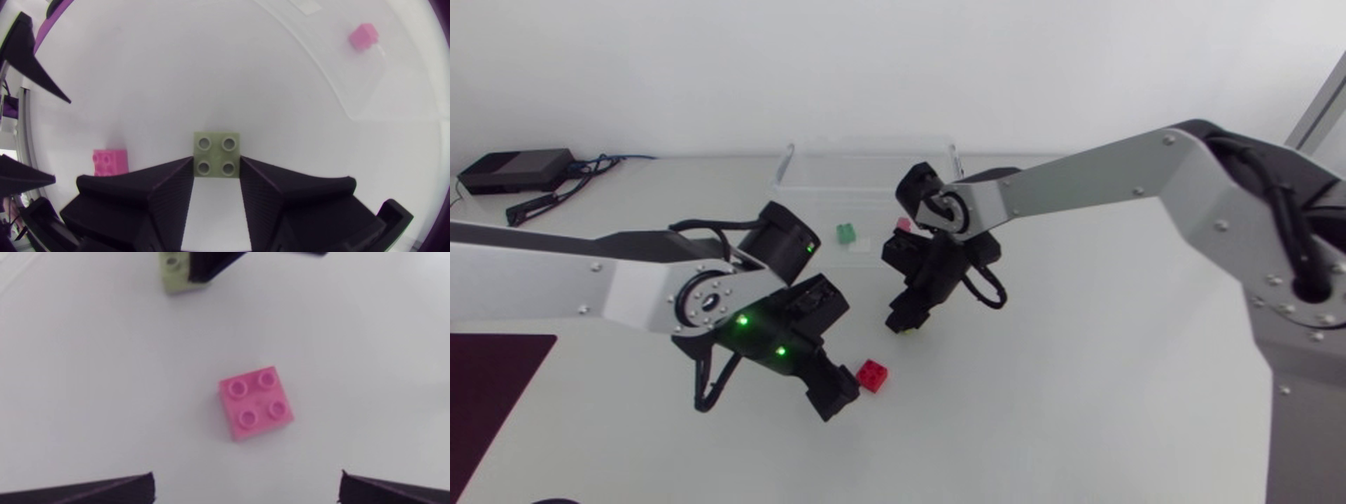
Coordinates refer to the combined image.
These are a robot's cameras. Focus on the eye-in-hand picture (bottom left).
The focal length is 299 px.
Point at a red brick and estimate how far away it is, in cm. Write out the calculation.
Pixel: (258, 404)
Opposite edges: (244, 373), (264, 431)
Size in pixels = √((264 - 244)² + (431 - 373)²) = 61 px
Physical size ≈ 3.2 cm
Depth = focal length · physical size / size in pixels = 299 · 3.2 / 61 = 15.7 cm
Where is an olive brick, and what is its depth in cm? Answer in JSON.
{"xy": [177, 266], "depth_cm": 16.9}
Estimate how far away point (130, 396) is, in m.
0.166
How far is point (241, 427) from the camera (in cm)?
15.0
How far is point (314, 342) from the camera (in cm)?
18.6
